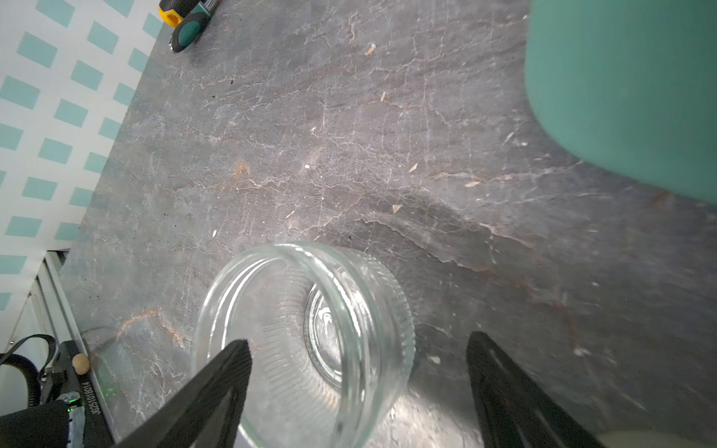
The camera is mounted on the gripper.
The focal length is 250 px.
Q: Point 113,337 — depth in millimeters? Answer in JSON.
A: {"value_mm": 273}
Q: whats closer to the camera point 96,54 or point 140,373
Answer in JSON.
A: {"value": "point 140,373"}
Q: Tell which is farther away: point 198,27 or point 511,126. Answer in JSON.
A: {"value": "point 198,27"}
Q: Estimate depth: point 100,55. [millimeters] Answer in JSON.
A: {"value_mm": 395}
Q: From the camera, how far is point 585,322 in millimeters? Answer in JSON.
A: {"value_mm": 102}
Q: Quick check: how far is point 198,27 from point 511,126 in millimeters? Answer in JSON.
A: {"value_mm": 362}
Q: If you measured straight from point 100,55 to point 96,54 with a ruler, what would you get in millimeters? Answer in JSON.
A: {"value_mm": 5}
